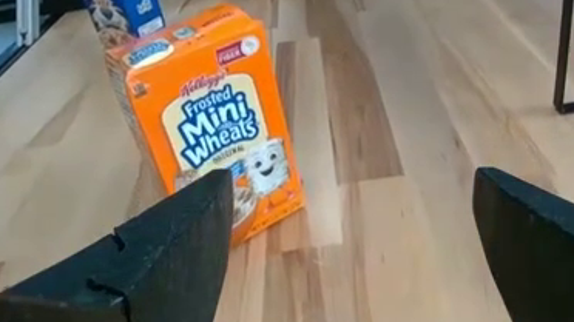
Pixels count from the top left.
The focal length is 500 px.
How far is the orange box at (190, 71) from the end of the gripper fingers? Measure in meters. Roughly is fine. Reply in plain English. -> The orange box at (190, 71) is located 0.15 m from the end effector's fingertips.
